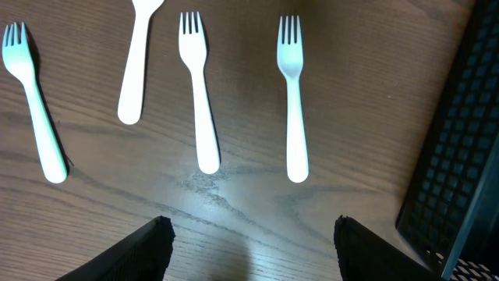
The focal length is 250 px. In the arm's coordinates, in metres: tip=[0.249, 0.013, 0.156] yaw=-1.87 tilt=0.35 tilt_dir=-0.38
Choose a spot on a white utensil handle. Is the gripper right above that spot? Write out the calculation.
White utensil handle: at (297, 156)
Going straight down, the gripper lands at: (246, 155)
Offset right in the picture ≈ 0.052 m
Offset up in the picture ≈ 0.000 m
Picture right, in the arm's axes = (cos(yaw), sin(yaw)) = (cos(-1.87), sin(-1.87)) = (-0.295, -0.956)
Picture up, in the arm's axes = (-sin(yaw), cos(yaw)) = (0.956, -0.295)
Move = offset right × picture right + offset up × picture up = 0.052 × (-0.295, -0.956) + 0.000 × (0.956, -0.295) = (-0.015, -0.050) m
New position = tip + move = (0.249, 0.013) + (-0.015, -0.050) = (0.234, -0.037) m
Distance to move = √((-0.015)² + (-0.050)²) = 0.052 m
Lined up (within 0.02 m)? 0.052 ≥ 0.02, so no
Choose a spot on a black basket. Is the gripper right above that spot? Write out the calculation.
Black basket: at (449, 211)
Going straight down, the gripper lands at: (246, 155)
Offset right in the picture ≈ 0.167 m
Offset up in the picture ≈ -0.034 m
Picture right, in the arm's axes = (cos(yaw), sin(yaw)) = (cos(-1.87), sin(-1.87)) = (-0.295, -0.956)
Picture up, in the arm's axes = (-sin(yaw), cos(yaw)) = (0.956, -0.295)
Move = offset right × picture right + offset up × picture up = 0.167 × (-0.295, -0.956) + (-0.034) × (0.956, -0.295) = (-0.082, -0.150) m
New position = tip + move = (0.249, 0.013) + (-0.082, -0.150) = (0.167, -0.137) m
Distance to move = √((-0.082)² + (-0.150)²) = 0.171 m
Lined up (within 0.02 m)? 0.171 ≥ 0.02, so no
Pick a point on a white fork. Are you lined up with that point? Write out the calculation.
White fork: at (290, 49)
Going straight down, the gripper lands at: (246, 155)
Offset right in the picture ≈ 0.042 m
Offset up in the picture ≈ 0.105 m
Picture right, in the arm's axes = (cos(yaw), sin(yaw)) = (cos(-1.87), sin(-1.87)) = (-0.295, -0.956)
Picture up, in the arm's axes = (-sin(yaw), cos(yaw)) = (0.956, -0.295)
Move = offset right × picture right + offset up × picture up = 0.042 × (-0.295, -0.956) + 0.105 × (0.956, -0.295) = (0.088, -0.071) m
New position = tip + move = (0.249, 0.013) + (0.088, -0.071) = (0.337, -0.058) m
Distance to move = √(0.088² + (-0.071)²) = 0.113 m
Lined up (within 0.02 m)? 0.113 ≥ 0.02, so no
